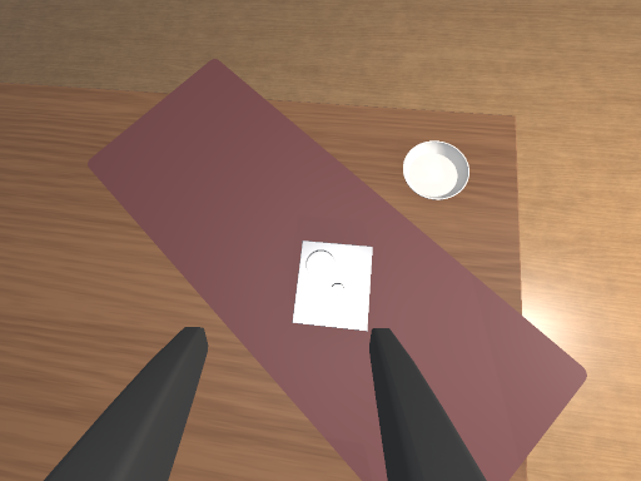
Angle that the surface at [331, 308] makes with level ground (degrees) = 0
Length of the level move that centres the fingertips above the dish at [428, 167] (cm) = 20.6
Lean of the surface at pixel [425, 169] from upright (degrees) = 90
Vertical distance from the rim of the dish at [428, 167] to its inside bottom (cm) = 1.2
